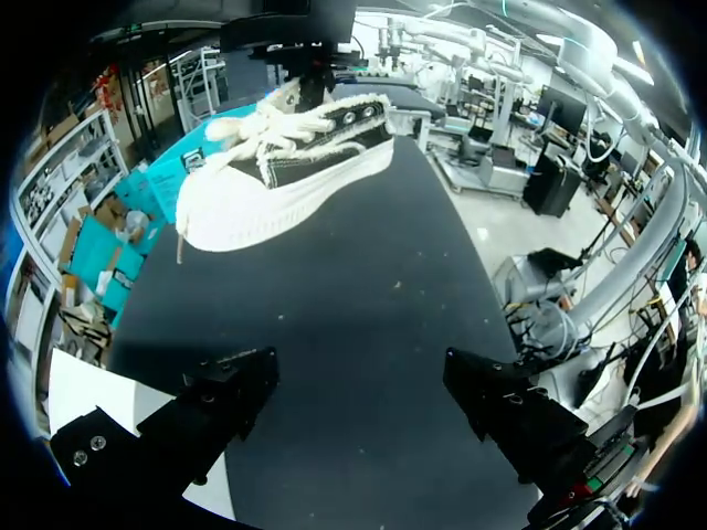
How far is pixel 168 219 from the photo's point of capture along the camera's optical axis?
0.402 m

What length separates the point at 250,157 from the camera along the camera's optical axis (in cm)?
12.8

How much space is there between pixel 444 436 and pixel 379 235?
311 millimetres

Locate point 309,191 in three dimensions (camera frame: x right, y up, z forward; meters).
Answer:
(-0.036, 0.057, 0.157)

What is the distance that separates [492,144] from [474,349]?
1.979 m

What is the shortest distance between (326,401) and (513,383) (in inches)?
8.51

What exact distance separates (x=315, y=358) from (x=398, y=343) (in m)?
0.100

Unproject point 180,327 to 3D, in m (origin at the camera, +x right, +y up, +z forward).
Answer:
(-0.273, -0.085, 0.271)

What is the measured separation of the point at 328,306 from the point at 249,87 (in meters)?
1.638

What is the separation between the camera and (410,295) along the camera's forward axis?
31.3cm

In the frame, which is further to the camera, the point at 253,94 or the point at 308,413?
the point at 253,94

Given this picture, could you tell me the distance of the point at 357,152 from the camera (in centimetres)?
17.1

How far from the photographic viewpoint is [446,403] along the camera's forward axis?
22.2 cm

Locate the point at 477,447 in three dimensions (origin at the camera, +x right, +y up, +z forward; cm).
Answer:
(13.4, -20.1, 18.4)

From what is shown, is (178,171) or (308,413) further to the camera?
(178,171)

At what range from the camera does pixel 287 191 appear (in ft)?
0.476

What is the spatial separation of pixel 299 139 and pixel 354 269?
0.727ft

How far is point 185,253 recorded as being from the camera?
36.2cm

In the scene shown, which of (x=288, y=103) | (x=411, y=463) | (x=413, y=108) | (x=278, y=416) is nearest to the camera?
(x=288, y=103)

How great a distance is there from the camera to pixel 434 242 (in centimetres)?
37.7

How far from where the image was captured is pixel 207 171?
11.9cm

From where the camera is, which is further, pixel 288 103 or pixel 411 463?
pixel 411 463

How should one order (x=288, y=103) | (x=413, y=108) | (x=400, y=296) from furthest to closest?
(x=413, y=108) → (x=400, y=296) → (x=288, y=103)
